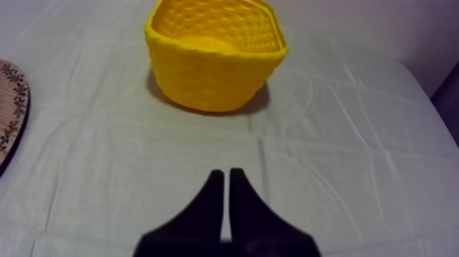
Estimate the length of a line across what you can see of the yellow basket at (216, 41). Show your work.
Real size ~ 15.8 cm
Edges: (150, 55), (285, 55)
Size in the image = 285 - 150 = 135 px
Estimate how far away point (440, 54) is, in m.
0.684
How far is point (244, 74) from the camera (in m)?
0.297
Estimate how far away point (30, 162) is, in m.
0.238
